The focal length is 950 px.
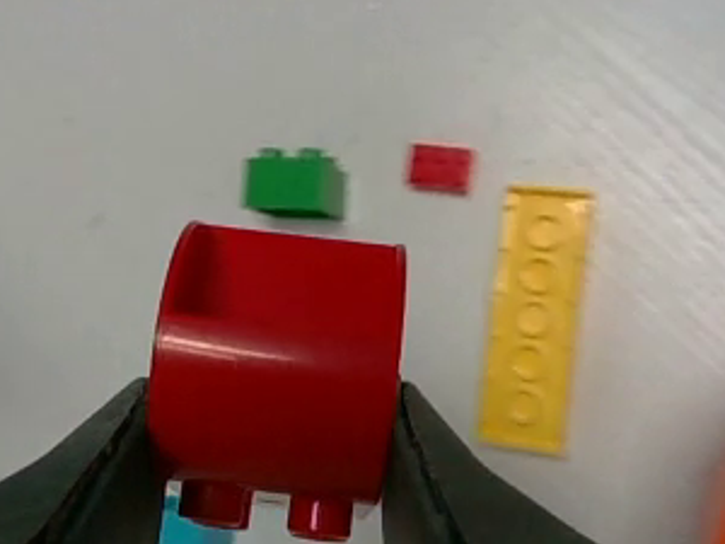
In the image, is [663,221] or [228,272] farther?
[663,221]

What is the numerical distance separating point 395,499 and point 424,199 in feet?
0.86

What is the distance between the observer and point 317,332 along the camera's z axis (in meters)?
0.13

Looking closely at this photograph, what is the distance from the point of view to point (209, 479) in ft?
0.43

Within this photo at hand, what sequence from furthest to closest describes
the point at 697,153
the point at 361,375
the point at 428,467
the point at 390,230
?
the point at 390,230 → the point at 697,153 → the point at 361,375 → the point at 428,467

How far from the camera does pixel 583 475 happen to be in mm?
349

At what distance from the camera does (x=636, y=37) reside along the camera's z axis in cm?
35.7

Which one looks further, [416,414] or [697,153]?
[697,153]

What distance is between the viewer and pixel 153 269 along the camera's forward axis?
0.41 meters

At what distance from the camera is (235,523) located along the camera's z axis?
0.450ft

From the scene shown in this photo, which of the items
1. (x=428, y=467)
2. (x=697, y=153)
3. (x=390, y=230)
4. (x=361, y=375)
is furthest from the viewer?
(x=390, y=230)

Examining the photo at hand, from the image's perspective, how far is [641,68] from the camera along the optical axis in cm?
35.5

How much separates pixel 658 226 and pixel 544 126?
56 millimetres

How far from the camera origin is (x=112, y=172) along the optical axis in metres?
0.41

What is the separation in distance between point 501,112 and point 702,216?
3.27 inches

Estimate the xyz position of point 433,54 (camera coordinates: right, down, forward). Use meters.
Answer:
(0.028, -0.086, 0.378)

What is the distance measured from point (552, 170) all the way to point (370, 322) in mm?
248

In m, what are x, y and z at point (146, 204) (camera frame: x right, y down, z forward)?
(-0.094, -0.029, 0.408)

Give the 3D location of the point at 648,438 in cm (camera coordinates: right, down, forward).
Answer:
(10.3, 6.0, 34.4)

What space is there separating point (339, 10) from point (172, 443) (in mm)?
295

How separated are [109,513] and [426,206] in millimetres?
284

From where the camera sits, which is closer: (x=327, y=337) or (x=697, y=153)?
(x=327, y=337)

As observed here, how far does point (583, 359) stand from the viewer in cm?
35.2
